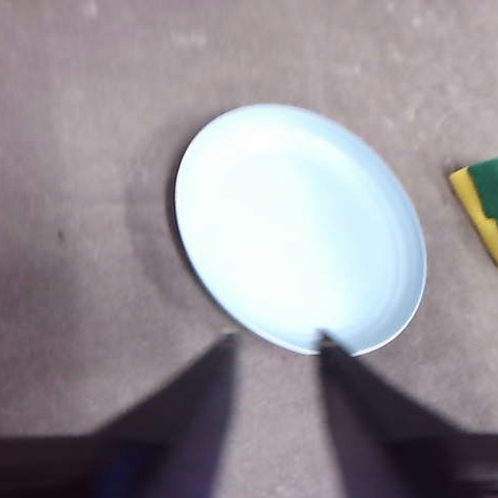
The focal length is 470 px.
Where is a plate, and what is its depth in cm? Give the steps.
Pixel: (301, 232)
Opposite edges: (200, 131), (400, 331)
Apparent size = √((400 - 200)² + (331 - 131)²) = 283 px
Actual size ≈ 19.9 cm
Depth = focal length × actual size / apparent size = 470 × 19.9 / 283 = 33.0 cm
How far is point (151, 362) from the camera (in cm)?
27.6
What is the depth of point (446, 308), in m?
0.398
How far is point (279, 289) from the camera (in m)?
0.330
